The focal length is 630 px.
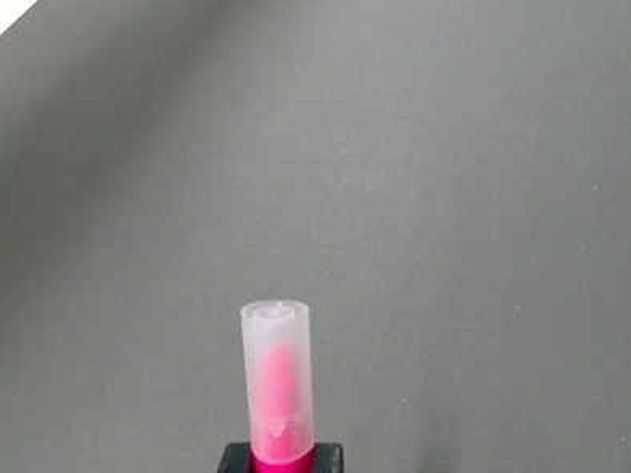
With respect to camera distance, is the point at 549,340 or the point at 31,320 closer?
the point at 549,340

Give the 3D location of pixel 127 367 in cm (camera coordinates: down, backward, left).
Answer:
(7.0, -32.9, 9.9)

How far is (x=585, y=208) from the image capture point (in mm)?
376

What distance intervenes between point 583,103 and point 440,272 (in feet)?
0.62

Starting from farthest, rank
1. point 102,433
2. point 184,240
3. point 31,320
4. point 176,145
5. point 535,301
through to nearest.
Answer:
point 176,145 → point 184,240 → point 31,320 → point 535,301 → point 102,433

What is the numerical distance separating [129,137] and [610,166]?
335mm

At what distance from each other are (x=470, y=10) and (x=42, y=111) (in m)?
0.37

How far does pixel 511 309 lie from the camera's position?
33.1 cm

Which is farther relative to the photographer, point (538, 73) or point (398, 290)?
point (538, 73)

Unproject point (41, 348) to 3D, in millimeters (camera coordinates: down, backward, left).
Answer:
(62, -344, 152)

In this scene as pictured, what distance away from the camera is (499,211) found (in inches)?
14.99

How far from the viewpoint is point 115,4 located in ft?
2.03

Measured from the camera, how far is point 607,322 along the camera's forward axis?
1.047 ft

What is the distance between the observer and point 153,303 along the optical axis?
0.36 meters

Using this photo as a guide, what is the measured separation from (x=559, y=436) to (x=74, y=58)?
19.25 inches

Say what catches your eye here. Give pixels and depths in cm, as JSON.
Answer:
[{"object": "pink marker", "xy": [284, 420], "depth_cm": 13.4}]

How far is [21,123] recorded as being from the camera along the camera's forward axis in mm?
495

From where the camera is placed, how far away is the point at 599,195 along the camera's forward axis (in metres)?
0.38
